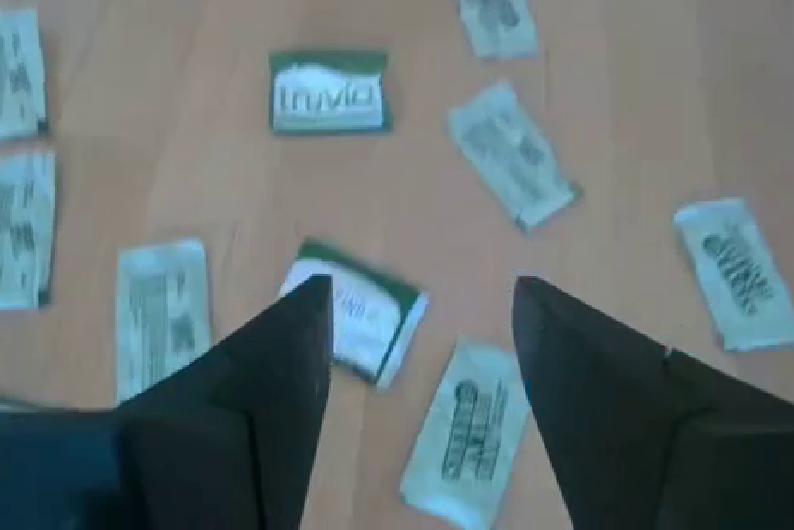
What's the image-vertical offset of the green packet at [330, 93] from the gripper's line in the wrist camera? 0.9 inches up.
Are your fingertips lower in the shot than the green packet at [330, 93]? Yes.
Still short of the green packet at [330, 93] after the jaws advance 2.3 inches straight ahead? Yes.
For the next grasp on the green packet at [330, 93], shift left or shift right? Left.
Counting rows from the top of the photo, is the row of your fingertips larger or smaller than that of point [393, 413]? Smaller.
